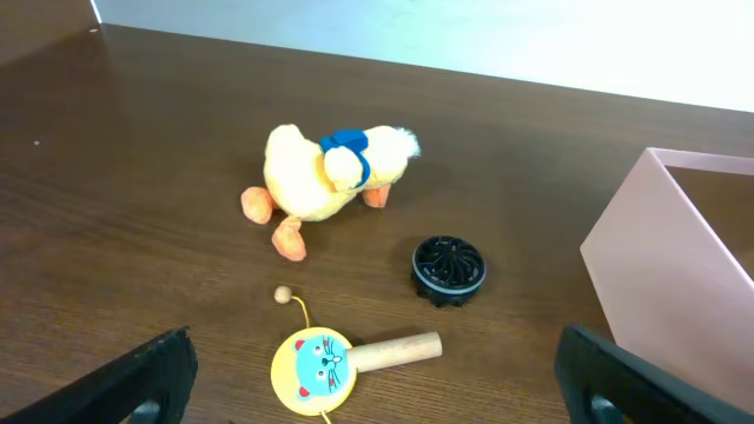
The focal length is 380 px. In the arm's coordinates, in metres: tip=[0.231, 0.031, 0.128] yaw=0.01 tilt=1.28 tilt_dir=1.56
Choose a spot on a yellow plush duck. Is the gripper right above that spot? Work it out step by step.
Yellow plush duck: pixel (318, 174)
Where the gripper would land: below the picture
Offset right in the picture ≈ -0.036 m
Offset up in the picture ≈ 0.177 m
Picture right, in the arm's axes = (cos(yaw), sin(yaw)) = (cos(0.01), sin(0.01)) = (1.000, 0.010)
Picture up, in the arm's axes = (-sin(yaw), cos(yaw)) = (-0.010, 1.000)
Move = offset right · picture right + offset up · picture up = -0.036 · (1.000, 0.010) + 0.177 · (-0.010, 1.000) = (-0.038, 0.177) m
New position = tip + move = (0.231, 0.031) + (-0.038, 0.177) = (0.193, 0.208) m
Length of the move = √((-0.038)² + 0.177²) = 0.181 m
Lined up (within 0.02 m)? 0.181 ≥ 0.02, so no
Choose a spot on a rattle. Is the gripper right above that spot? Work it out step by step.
Rattle: pixel (318, 363)
Where the gripper would land: below the picture
Offset right in the picture ≈ -0.023 m
Offset up in the picture ≈ 0.056 m
Picture right, in the arm's axes = (cos(yaw), sin(yaw)) = (cos(0.01), sin(0.01)) = (1.000, 0.010)
Picture up, in the arm's axes = (-sin(yaw), cos(yaw)) = (-0.010, 1.000)
Move = offset right · picture right + offset up · picture up = -0.023 · (1.000, 0.010) + 0.056 · (-0.010, 1.000) = (-0.024, 0.056) m
New position = tip + move = (0.231, 0.031) + (-0.024, 0.056) = (0.207, 0.087) m
Length of the move = √((-0.024)² + 0.056²) = 0.061 m
Lined up (within 0.02 m)? 0.061 ≥ 0.02, so no
